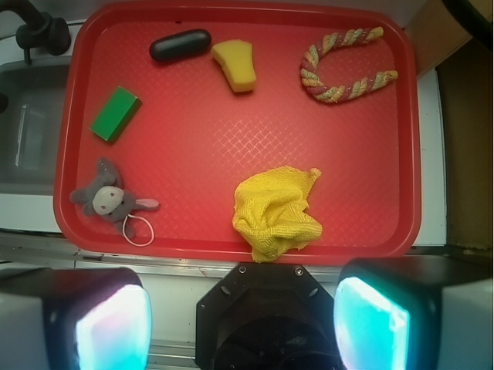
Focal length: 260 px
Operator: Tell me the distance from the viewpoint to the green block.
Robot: 28.9 cm
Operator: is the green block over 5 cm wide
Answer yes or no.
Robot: No
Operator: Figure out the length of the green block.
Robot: 6.2 cm
